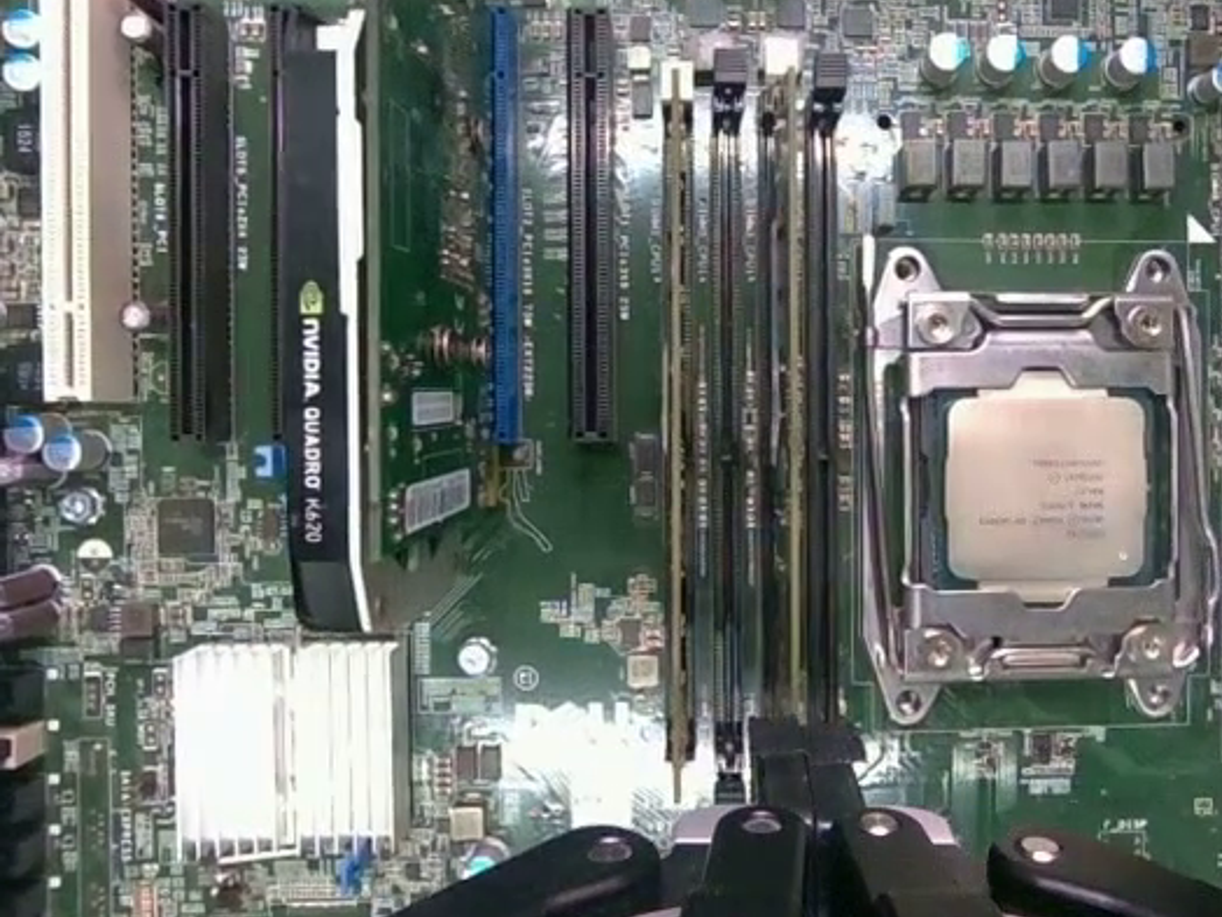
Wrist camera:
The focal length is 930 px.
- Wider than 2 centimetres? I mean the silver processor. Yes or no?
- yes
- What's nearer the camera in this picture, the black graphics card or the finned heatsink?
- the black graphics card
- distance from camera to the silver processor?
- 19.5 centimetres
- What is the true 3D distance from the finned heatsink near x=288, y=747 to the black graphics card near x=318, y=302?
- 10.8 centimetres
